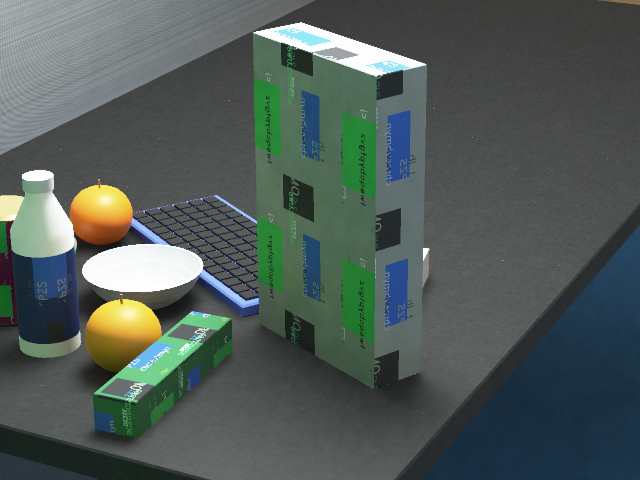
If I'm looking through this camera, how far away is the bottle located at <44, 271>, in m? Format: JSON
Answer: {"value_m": 1.57}
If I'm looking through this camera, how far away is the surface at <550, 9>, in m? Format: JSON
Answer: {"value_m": 2.85}
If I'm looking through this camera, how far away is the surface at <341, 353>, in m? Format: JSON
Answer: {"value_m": 1.56}
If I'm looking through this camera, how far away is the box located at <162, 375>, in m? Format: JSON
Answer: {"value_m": 1.48}
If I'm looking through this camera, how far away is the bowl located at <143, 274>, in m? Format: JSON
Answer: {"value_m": 1.76}
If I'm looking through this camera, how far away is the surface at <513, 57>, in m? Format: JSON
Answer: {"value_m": 2.57}
